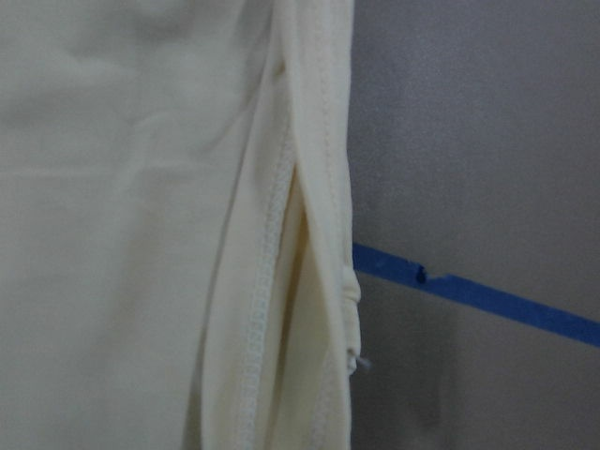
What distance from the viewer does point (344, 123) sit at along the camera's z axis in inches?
6.52

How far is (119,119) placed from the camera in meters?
0.156

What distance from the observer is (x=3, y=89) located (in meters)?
0.147

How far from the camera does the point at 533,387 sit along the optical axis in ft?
0.568

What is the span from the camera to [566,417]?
17.4 centimetres

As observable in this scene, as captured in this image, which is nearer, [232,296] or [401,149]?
[232,296]

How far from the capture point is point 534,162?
0.187 metres

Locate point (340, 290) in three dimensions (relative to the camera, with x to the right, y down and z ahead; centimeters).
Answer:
(1.4, 2.3, 15.0)

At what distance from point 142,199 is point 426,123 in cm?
11.7

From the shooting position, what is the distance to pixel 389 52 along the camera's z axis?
0.183 metres

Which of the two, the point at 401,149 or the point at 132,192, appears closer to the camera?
the point at 132,192

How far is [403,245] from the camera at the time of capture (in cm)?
17.2

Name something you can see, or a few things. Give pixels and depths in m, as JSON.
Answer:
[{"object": "parted hem layers", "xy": [282, 282], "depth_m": 0.153}]

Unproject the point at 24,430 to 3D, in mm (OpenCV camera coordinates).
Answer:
(-87, 65, 136)

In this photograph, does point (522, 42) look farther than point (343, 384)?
Yes

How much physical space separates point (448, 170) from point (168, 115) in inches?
4.46

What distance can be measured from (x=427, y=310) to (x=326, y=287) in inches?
1.91

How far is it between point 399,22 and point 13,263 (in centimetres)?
17.5
